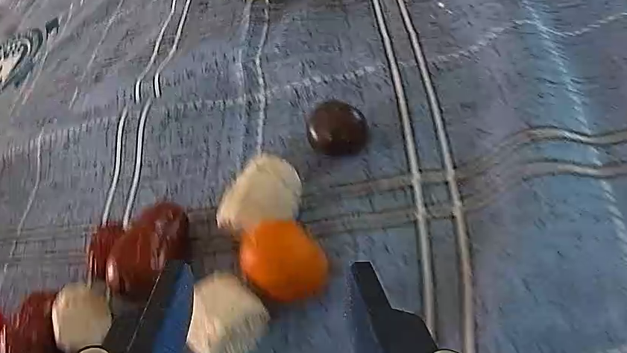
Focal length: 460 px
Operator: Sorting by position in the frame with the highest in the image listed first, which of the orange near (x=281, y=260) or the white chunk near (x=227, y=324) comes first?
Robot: the orange
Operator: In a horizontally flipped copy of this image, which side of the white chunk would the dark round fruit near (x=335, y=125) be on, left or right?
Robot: left
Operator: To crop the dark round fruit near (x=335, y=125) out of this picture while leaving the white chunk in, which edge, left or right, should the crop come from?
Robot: right
